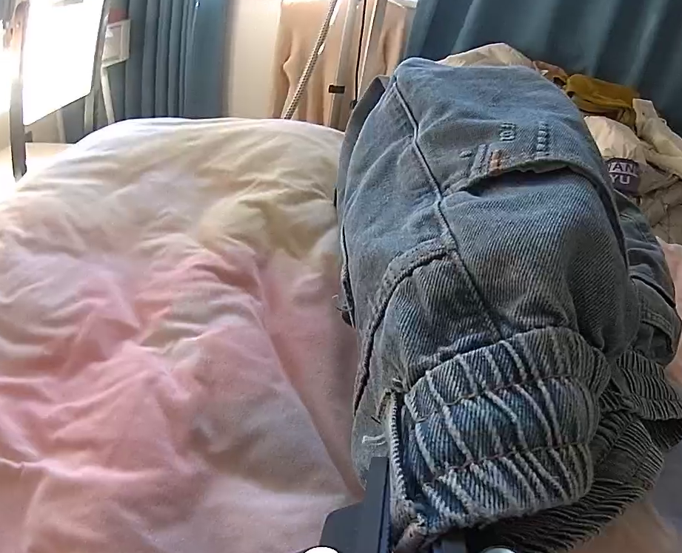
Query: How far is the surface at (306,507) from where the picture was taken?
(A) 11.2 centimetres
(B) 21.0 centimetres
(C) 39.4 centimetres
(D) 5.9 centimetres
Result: (B) 21.0 centimetres
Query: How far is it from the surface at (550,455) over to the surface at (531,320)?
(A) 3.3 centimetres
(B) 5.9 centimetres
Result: (A) 3.3 centimetres
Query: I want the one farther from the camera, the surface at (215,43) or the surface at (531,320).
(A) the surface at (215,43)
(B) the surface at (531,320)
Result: (A) the surface at (215,43)
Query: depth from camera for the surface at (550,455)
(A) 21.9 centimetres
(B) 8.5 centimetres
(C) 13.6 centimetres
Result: (B) 8.5 centimetres
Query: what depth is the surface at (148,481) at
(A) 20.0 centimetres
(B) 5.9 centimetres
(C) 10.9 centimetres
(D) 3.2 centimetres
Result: (A) 20.0 centimetres
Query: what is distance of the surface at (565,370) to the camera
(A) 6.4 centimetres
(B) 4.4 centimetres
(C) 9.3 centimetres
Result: (C) 9.3 centimetres
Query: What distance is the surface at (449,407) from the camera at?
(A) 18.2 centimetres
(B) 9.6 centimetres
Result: (B) 9.6 centimetres
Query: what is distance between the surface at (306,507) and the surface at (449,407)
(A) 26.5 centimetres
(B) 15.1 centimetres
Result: (B) 15.1 centimetres
